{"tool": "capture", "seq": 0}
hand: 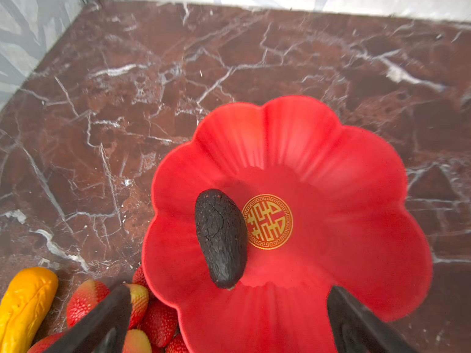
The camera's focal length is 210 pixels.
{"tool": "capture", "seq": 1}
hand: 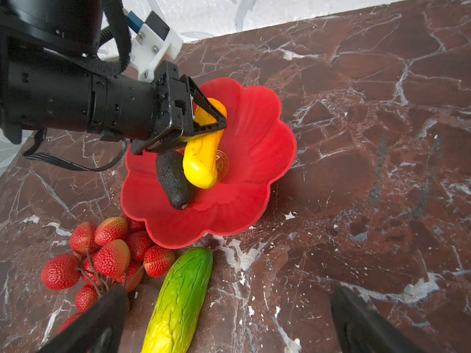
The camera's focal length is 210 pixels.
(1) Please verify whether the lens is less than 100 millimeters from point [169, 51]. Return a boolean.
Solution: False
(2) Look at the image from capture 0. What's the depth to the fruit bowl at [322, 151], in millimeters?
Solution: 235 millimeters.
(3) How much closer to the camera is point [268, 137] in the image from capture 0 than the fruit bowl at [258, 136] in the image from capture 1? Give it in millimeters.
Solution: 58 millimeters.
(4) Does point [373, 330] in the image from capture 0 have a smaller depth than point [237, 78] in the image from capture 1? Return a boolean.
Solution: True
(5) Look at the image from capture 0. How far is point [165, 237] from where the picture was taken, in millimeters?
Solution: 217 millimeters.
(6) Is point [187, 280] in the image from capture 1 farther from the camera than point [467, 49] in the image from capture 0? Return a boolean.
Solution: False
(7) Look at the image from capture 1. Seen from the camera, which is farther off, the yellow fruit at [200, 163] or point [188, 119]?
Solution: The yellow fruit at [200, 163].
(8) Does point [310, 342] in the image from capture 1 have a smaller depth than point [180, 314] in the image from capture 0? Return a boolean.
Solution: False
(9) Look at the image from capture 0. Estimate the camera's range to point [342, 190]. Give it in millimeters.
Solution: 227 millimeters.
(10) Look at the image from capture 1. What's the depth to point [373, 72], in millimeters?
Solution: 327 millimeters.
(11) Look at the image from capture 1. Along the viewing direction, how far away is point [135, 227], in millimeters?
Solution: 286 millimeters.
